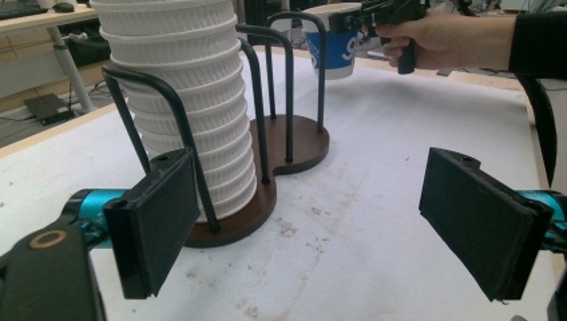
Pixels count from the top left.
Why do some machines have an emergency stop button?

It lets someone shut the machine down quickly if something goes wrong.

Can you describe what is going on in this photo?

A dark wooden holder with black metal bars stands on a white tabletop, with a tall stack of white ridged cups in one side. Behind it, a person's hand holds a black device near a blue-and-white cup. Two black gripper jaws with bright blue parts reach in from the left and right.

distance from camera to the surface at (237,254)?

Approx. 20.8 cm

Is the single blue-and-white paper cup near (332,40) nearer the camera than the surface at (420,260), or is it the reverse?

The surface at (420,260)

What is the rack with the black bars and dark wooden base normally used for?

It is used to keep stacks of cups upright and tidy.

